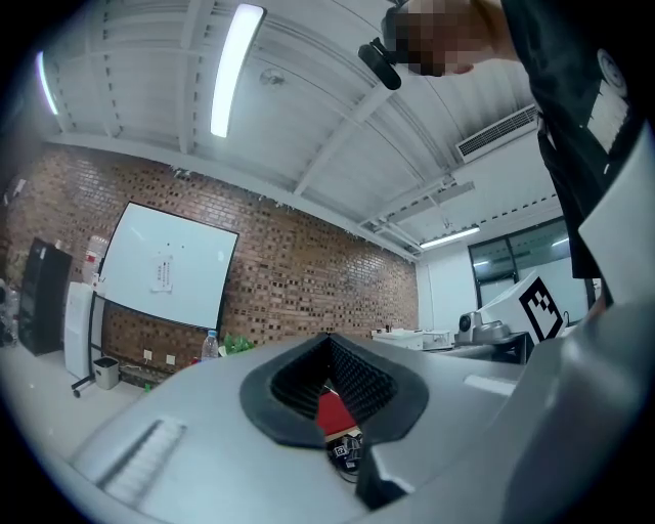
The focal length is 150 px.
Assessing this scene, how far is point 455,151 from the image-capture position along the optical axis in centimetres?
140.3

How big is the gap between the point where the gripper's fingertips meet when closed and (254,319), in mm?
1742

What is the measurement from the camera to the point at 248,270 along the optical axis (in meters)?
1.632

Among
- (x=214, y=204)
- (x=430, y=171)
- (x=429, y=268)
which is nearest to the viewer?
(x=214, y=204)

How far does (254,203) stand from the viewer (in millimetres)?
1862

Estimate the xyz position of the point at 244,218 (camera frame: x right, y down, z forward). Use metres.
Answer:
(-1.026, -0.508, 1.741)

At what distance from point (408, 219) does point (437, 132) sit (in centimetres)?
154.9

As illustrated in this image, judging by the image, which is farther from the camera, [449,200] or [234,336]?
[449,200]

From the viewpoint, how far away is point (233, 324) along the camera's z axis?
1.402 meters

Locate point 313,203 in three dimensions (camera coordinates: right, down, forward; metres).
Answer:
(-0.222, -0.921, 2.426)

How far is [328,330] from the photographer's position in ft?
6.526

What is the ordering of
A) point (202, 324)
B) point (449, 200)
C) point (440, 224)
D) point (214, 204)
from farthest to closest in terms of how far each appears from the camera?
point (440, 224) > point (449, 200) > point (214, 204) > point (202, 324)

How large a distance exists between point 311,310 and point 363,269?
121.9 cm

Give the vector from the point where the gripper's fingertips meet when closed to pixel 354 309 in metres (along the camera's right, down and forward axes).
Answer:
(0.419, 0.732, 2.220)

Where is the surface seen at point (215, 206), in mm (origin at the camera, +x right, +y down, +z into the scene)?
(-1340, -640, 1563)

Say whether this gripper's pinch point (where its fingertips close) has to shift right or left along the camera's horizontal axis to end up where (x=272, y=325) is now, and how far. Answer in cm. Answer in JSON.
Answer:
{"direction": "left", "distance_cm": 62.7}

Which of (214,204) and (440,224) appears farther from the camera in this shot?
(440,224)

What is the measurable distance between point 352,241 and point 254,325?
2.010m

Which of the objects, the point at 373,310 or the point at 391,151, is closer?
the point at 391,151

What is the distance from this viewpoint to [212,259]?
1196 millimetres

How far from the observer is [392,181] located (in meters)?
2.070

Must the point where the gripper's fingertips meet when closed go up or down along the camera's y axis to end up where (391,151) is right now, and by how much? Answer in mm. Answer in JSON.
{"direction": "up", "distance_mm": 1247}

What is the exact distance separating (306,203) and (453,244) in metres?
3.626

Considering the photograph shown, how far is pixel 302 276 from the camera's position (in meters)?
1.989

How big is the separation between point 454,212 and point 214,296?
3.979 metres

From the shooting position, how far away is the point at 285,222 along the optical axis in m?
2.050

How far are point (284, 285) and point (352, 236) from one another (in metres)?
1.518
